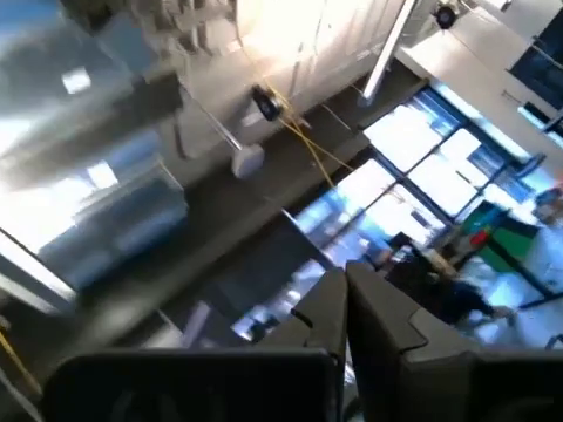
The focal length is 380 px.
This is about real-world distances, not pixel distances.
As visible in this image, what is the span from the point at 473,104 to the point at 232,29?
2.927 m

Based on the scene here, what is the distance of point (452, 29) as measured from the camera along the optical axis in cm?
401.8

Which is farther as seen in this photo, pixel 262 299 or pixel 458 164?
pixel 458 164

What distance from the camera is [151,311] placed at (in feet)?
11.065

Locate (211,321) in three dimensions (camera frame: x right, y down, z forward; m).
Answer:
(-0.209, 0.336, 1.171)

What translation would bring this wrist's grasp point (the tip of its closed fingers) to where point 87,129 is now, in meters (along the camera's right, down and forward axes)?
(-1.257, -0.541, 2.410)

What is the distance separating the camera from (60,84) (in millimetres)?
2215

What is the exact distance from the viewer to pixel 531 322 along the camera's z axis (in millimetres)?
2802

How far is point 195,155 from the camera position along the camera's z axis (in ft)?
11.198

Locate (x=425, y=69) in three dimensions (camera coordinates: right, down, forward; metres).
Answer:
(1.728, -1.698, 4.453)

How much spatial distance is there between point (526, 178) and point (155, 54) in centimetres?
401.4

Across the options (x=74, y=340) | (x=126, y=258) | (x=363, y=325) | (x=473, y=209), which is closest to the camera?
(x=363, y=325)

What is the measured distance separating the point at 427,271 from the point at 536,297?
44.76 inches

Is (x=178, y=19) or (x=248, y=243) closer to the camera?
(x=178, y=19)

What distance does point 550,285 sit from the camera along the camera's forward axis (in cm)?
300.0

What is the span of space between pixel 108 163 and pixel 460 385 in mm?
3076

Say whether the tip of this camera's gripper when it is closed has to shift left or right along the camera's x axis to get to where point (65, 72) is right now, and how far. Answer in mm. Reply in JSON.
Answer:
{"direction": "left", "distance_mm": 1213}

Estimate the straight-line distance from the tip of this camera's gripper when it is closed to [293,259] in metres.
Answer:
3.622

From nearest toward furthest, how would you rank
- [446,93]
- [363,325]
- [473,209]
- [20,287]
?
[363,325] → [20,287] → [473,209] → [446,93]

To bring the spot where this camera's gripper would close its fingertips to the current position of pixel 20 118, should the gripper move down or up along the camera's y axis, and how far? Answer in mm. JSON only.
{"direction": "up", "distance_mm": 532}

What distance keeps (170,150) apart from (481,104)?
3.380 metres

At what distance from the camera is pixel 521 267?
3.334m

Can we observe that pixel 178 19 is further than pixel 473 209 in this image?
No

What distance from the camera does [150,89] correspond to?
8.571ft

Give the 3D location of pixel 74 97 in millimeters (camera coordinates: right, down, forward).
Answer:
(-1217, -668, 2322)

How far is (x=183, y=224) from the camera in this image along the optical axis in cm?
365.5

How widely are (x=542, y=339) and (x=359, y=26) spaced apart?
10.290 ft
